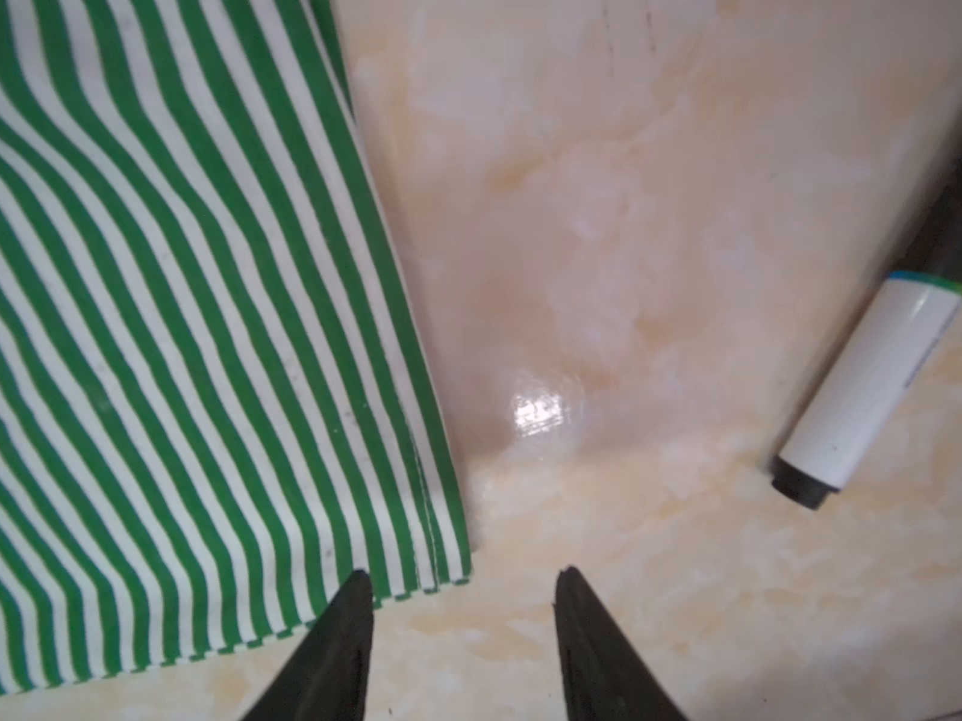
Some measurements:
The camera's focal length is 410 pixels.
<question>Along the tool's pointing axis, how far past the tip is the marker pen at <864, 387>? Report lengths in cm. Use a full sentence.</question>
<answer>Along where the gripper points, the separation between its tips and the marker pen at <864, 387> is 3.3 centimetres.</answer>
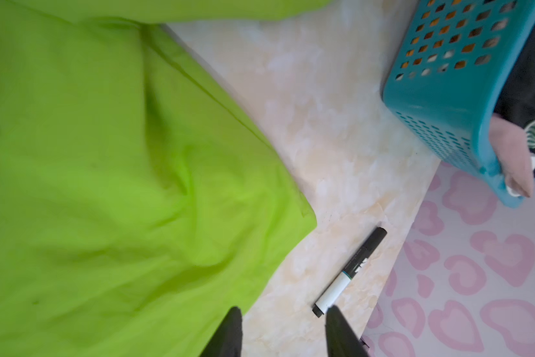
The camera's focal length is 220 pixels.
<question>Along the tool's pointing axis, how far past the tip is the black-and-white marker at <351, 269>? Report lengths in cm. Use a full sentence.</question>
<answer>Along where the gripper points, the separation between its tips and the black-and-white marker at <351, 269> is 15.9 centimetres.</answer>
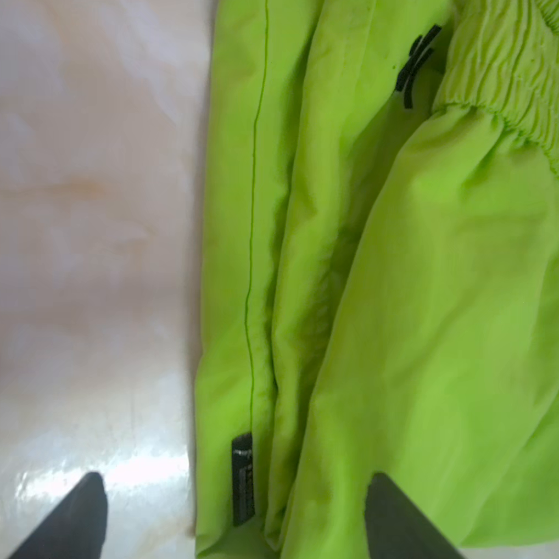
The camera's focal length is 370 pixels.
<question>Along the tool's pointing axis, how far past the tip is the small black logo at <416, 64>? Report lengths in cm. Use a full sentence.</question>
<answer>Along where the gripper points, the separation between its tips and the small black logo at <416, 64> is 11.2 centimetres.</answer>
